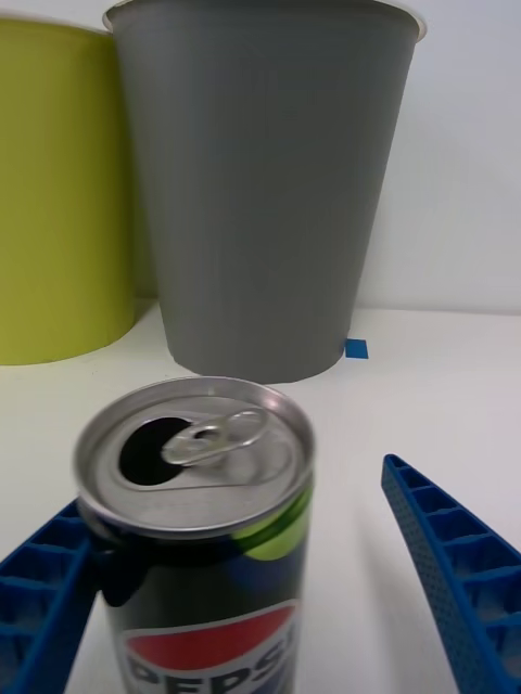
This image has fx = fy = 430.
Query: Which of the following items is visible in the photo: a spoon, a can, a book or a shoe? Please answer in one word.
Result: Can
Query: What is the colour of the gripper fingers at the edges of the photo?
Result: Blue
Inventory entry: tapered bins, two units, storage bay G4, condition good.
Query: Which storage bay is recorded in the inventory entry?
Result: The recorded storage bay is G4.
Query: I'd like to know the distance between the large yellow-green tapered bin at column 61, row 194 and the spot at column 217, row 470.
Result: 0.279 m.
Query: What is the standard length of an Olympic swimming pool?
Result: 50 metres
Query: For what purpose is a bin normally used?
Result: Holding waste
